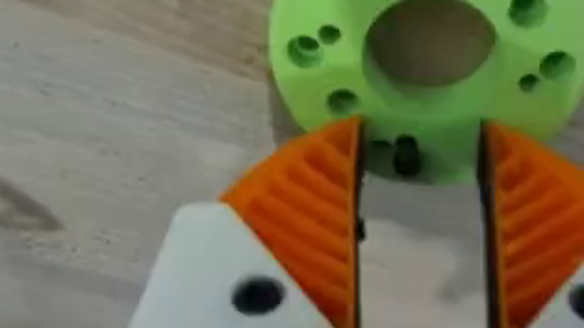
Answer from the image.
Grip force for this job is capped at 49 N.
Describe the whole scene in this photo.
A gripper with ribbed orange fingers on white mounts reaches in from the bottom of the view. Between and just beyond its fingertips is a rounded lime-green part with a big central opening and several smaller holes. The surface below looks like pale, greyish wood grain, and the picture is a little blurry.
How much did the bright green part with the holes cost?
The photo can't show what the green part cost, so I can't tell.
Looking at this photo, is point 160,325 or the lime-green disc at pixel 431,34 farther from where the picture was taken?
the lime-green disc at pixel 431,34
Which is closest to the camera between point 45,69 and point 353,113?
point 353,113
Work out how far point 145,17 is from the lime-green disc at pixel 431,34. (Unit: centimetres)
roughly 8.4 centimeters
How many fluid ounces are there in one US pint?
16 fluid ounces
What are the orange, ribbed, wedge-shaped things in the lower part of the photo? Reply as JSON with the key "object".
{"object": "gripper fingers"}
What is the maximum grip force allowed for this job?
49 N
